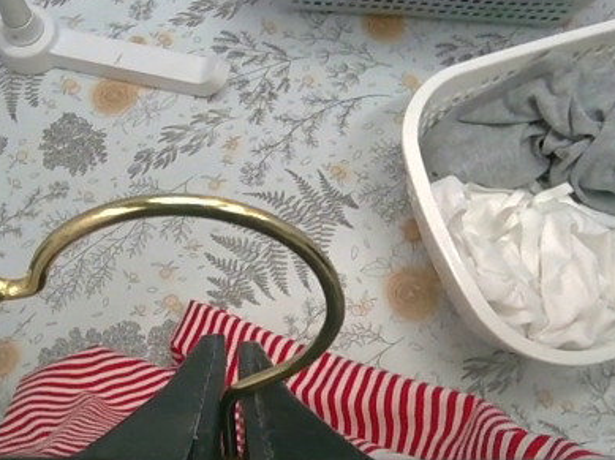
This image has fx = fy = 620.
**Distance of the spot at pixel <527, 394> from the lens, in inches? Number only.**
19.6

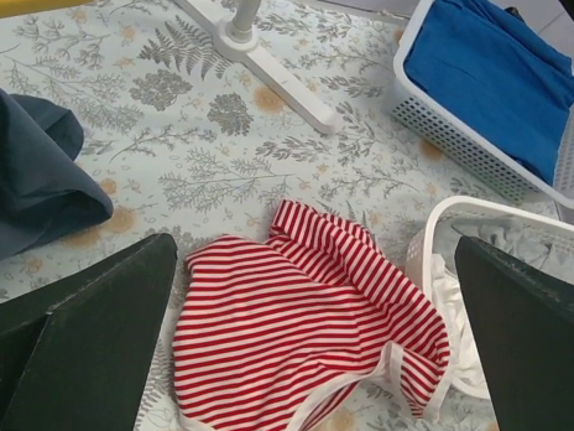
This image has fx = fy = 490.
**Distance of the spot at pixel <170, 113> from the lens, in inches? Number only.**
23.5

